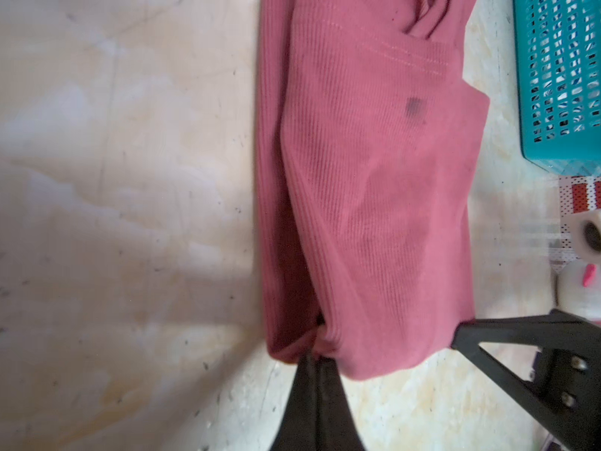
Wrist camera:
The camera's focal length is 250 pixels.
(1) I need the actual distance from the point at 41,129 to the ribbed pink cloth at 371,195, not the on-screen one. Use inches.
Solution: 4.7 in
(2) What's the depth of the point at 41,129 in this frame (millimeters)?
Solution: Looks like 72 mm.
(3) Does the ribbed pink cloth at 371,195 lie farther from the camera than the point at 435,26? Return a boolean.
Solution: false
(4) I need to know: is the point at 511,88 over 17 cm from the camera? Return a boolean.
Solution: true
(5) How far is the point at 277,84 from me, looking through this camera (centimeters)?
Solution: Its depth is about 10.9 cm.
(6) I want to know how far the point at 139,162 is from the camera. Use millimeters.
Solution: Depth: 84 mm.
